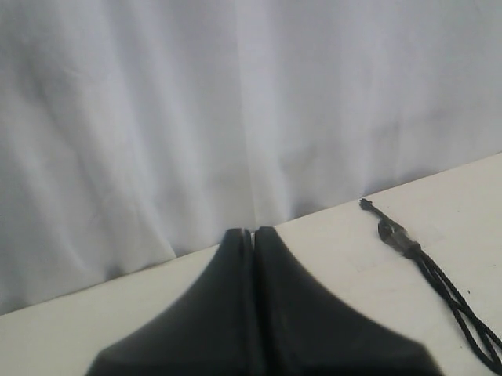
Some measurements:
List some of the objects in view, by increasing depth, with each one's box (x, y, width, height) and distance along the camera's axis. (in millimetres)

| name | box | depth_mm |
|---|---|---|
| white curtain | [0, 0, 502, 313] | 479 |
| black cord | [360, 199, 142, 177] | 572 |

